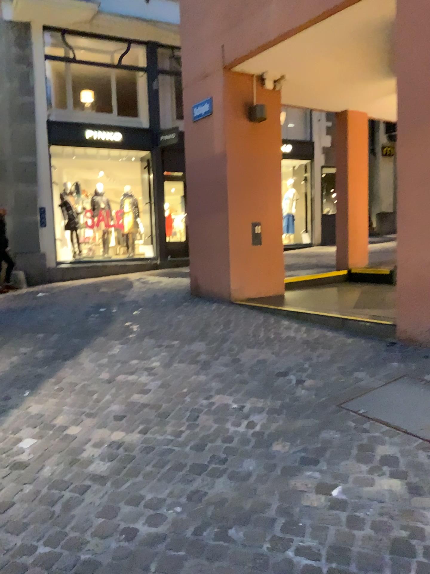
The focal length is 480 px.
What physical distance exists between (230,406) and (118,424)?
0.70m

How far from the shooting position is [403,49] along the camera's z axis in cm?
387

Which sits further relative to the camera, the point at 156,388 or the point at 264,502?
the point at 156,388

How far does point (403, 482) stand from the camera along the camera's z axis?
211 centimetres

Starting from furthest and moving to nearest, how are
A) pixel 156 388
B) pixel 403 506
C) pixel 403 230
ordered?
1. pixel 403 230
2. pixel 156 388
3. pixel 403 506

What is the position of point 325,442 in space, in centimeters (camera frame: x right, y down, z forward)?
(58, 84, 251)

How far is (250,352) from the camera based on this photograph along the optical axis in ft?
13.3

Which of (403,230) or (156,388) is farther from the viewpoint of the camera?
(403,230)

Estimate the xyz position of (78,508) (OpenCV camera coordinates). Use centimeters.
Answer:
(-60, 101, 211)

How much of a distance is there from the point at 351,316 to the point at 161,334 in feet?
6.06

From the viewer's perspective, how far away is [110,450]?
8.48ft

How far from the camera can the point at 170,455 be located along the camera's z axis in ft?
8.20

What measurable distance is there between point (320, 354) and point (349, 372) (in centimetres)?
43

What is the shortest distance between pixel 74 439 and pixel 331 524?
153cm

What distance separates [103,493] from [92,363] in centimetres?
191

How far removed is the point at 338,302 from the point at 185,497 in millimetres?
3136

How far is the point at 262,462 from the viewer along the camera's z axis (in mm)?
2373

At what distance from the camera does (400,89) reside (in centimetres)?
390

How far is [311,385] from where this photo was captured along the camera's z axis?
3.25m

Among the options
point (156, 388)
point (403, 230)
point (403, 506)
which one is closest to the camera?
point (403, 506)

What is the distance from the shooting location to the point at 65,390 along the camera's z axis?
11.4 ft

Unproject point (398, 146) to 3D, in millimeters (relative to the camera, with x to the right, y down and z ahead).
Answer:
(1515, -1106, 3916)
